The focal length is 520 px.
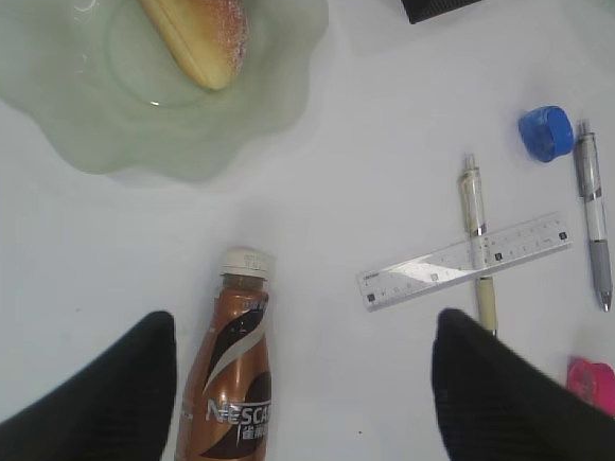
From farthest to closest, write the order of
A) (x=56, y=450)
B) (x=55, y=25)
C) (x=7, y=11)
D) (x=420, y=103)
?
(x=420, y=103), (x=55, y=25), (x=7, y=11), (x=56, y=450)

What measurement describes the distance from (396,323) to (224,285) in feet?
0.445

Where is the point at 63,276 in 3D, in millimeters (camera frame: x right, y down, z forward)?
(-175, 32, 373)

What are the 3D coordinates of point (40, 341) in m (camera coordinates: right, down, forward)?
(-0.188, 0.078, 0.370)

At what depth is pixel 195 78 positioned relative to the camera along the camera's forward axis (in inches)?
13.87

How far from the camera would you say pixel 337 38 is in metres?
0.399

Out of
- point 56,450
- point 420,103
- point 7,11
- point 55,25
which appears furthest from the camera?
point 420,103

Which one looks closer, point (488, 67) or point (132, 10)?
point (132, 10)

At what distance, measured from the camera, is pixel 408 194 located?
40.3 centimetres

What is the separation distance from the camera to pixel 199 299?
383 millimetres

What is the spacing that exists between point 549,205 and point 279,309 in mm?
227

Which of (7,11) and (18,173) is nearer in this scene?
(7,11)

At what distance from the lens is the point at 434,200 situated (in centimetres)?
40.5

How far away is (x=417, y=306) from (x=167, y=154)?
0.218 meters

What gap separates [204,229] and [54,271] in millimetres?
109

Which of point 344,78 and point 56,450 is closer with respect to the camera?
point 56,450

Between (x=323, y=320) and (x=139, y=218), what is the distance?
0.156 m

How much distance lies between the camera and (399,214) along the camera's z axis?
15.83 inches

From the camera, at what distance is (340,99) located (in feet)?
1.309

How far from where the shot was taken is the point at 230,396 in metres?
0.328

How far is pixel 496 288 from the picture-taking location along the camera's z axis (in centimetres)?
40.9

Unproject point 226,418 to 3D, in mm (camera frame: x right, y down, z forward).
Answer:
(-50, 115, 326)

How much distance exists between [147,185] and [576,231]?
33.2 cm
